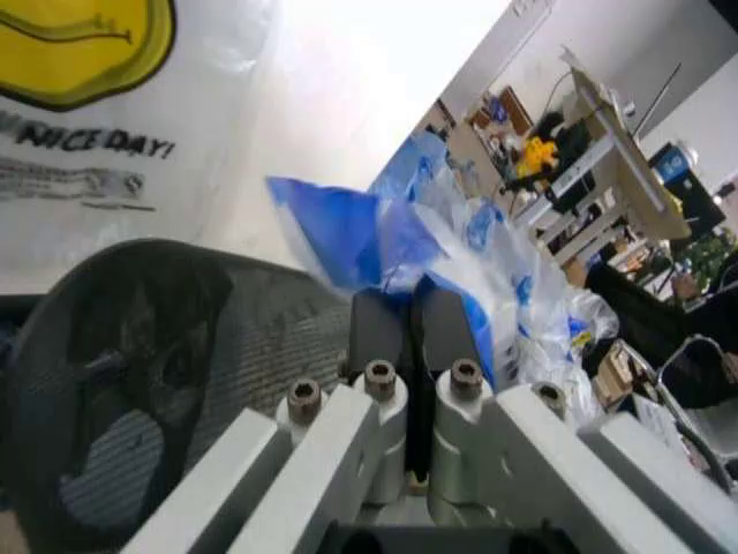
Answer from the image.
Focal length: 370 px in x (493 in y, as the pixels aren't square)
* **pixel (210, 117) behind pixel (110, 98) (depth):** 6.8 cm
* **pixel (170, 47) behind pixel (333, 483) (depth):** 24.1 cm
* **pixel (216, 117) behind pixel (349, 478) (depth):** 29.9 cm
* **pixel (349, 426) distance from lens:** 7.2 cm
